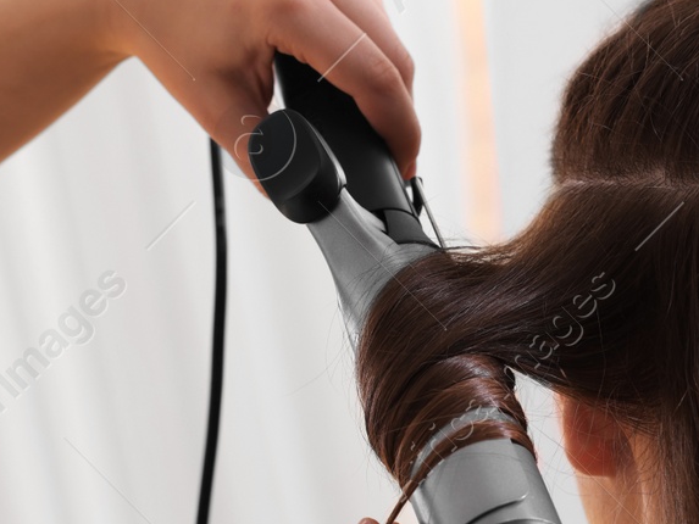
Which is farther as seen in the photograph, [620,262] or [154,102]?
[154,102]

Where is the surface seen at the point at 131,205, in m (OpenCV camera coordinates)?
(-0.20, -0.05, 1.31)

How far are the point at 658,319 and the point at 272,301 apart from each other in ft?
2.57

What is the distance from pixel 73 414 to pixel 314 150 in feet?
2.46

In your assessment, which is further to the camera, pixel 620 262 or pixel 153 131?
pixel 153 131

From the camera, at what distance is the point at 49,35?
0.79 metres

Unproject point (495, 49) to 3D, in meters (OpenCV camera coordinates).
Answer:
(0.16, -0.23, 1.49)

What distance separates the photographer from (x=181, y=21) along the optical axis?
735 millimetres

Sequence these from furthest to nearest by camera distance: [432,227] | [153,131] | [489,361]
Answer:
[153,131]
[432,227]
[489,361]

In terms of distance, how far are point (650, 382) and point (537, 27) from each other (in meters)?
1.02

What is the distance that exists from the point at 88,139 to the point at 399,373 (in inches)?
30.6

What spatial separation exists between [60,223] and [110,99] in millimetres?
129

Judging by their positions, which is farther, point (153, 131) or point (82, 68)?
point (153, 131)

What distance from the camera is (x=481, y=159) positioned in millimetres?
1431

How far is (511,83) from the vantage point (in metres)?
1.57

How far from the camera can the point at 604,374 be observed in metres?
0.63

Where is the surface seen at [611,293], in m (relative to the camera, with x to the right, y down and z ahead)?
(0.12, 0.01, 0.62)

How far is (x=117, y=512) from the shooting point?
1.27 m

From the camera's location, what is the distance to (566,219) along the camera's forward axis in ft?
2.16

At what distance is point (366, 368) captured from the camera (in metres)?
0.63

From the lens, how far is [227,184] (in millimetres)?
1406

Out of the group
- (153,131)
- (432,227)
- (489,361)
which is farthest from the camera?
(153,131)

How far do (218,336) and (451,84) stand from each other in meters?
0.74
